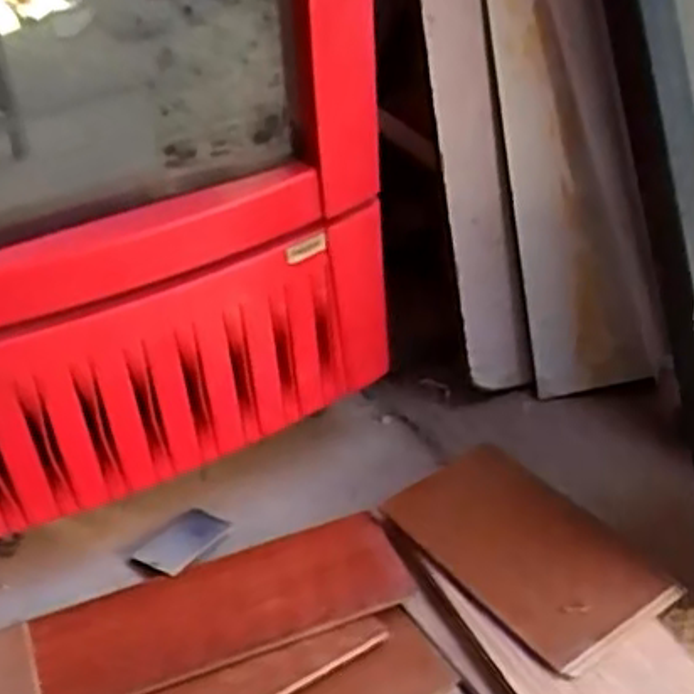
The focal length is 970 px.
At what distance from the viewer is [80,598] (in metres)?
1.04

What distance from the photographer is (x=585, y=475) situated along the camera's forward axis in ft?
3.76

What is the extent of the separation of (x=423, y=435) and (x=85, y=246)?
21.32 inches

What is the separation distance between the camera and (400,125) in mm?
1461

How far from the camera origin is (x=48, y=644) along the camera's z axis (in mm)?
1001

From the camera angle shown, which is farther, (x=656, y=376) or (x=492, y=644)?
(x=656, y=376)

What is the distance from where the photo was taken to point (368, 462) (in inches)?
48.36

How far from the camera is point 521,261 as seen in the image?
1.23m

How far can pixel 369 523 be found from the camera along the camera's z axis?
109.3 cm

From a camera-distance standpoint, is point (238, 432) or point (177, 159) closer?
point (177, 159)

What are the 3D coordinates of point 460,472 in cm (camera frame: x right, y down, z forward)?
(13.1, 14.5, 111.8)

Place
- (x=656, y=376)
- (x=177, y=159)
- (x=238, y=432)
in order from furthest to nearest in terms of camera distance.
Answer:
(x=656, y=376)
(x=238, y=432)
(x=177, y=159)

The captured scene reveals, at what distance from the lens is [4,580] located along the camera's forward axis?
3.515 ft

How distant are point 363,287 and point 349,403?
25.9 centimetres

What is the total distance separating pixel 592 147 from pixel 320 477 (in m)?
0.51

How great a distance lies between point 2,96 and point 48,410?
1047 millimetres

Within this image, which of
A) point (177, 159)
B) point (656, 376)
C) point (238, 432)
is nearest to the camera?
point (177, 159)

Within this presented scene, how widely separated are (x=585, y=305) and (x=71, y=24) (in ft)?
5.82

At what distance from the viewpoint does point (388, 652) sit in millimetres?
951

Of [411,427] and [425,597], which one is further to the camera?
[411,427]

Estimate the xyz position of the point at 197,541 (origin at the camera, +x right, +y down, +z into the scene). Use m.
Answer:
(-0.171, 0.223, 1.102)

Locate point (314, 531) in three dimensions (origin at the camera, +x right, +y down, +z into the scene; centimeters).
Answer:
(-3.8, 21.1, 110.5)

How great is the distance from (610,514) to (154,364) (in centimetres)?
55.0
